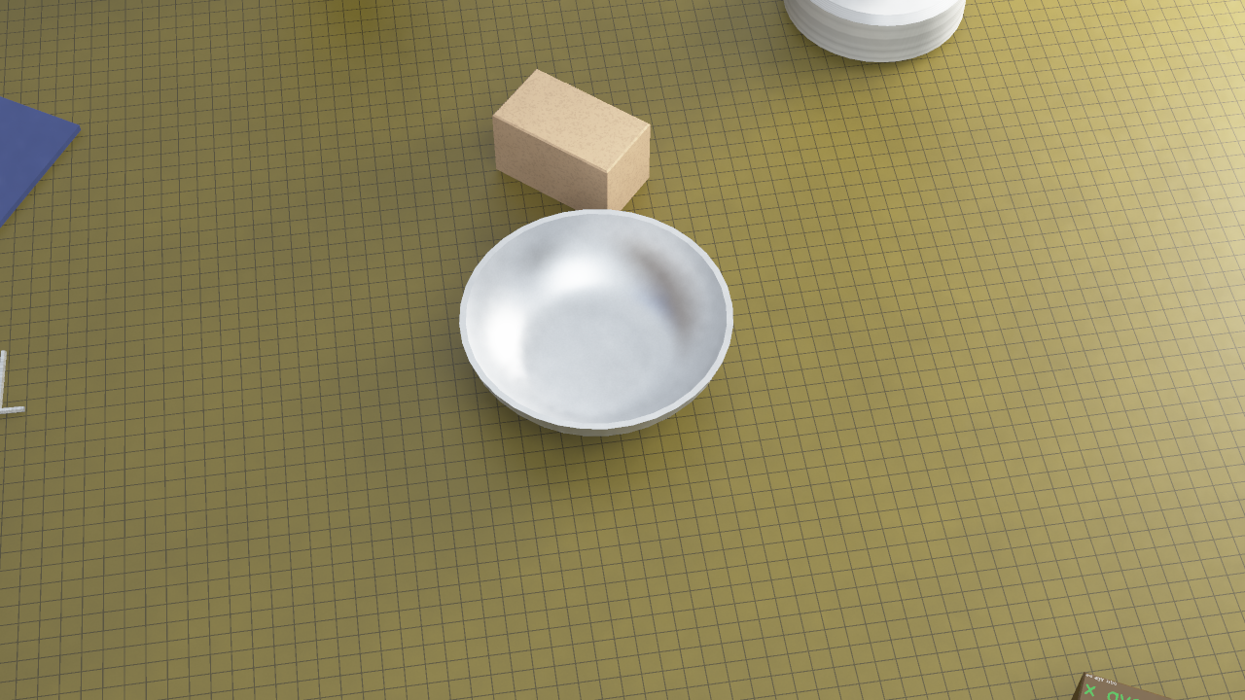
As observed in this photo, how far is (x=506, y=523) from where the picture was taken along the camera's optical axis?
0.849 meters

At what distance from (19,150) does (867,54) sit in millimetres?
445

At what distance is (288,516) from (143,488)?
0.226 ft

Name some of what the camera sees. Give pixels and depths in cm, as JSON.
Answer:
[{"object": "bowl", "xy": [596, 321], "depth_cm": 91.0}]

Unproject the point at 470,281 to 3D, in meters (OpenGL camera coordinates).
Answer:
(-0.071, 0.032, -0.883)

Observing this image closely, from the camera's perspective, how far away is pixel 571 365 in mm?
895

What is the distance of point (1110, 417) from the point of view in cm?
88.4

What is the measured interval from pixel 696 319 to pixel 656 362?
2.8 centimetres

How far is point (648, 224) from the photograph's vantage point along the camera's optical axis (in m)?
0.905

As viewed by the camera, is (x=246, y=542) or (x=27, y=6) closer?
(x=246, y=542)

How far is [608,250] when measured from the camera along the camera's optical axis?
91.7 cm

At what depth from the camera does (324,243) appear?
94.2 centimetres

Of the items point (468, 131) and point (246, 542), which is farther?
point (468, 131)

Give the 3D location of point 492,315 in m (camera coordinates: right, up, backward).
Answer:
(-0.061, 0.016, -0.895)

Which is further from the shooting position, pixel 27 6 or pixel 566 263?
pixel 27 6

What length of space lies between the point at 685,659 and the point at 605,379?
0.483 ft

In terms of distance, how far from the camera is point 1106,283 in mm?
930

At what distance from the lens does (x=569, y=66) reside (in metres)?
1.013
